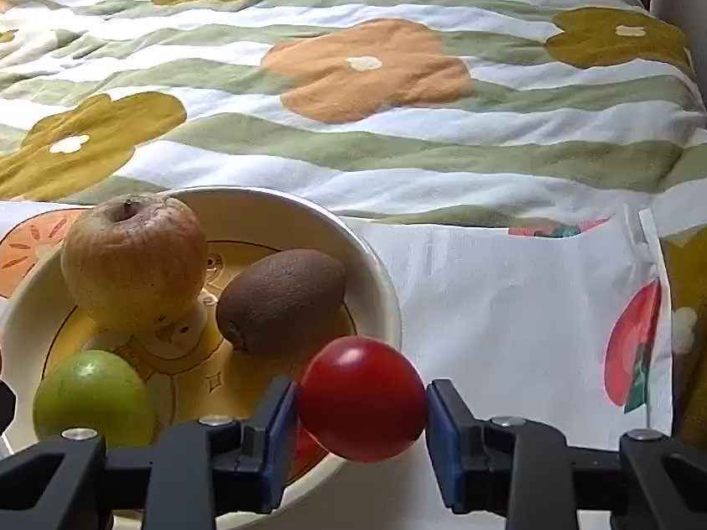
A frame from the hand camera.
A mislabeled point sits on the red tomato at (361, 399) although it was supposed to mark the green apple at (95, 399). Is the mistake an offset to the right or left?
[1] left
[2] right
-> [2]
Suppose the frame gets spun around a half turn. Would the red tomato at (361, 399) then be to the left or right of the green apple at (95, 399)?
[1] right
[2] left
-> [2]
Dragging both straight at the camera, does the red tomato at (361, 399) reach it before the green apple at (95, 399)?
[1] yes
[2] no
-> [1]
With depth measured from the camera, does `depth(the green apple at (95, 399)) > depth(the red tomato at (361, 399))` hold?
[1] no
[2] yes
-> [2]
